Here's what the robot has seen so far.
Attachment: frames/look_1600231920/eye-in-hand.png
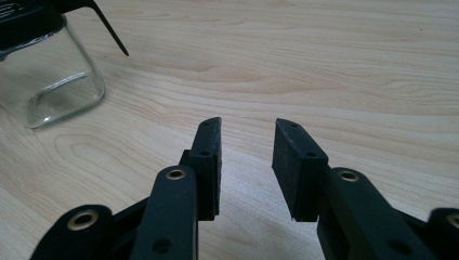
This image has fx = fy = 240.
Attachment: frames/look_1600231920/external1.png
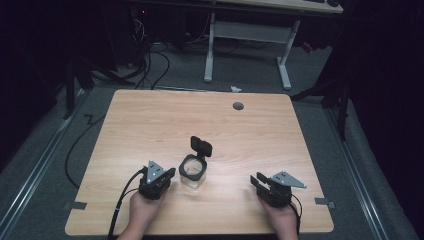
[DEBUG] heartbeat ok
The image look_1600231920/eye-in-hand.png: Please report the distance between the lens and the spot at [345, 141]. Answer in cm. 16.2 centimetres
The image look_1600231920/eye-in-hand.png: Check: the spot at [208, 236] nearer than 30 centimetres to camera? Yes
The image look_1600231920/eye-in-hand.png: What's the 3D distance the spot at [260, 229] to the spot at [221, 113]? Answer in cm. 9.6 centimetres
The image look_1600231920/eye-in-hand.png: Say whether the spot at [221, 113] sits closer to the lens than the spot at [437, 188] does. No
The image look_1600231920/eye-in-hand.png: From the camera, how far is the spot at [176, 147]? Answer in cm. 17.5 centimetres
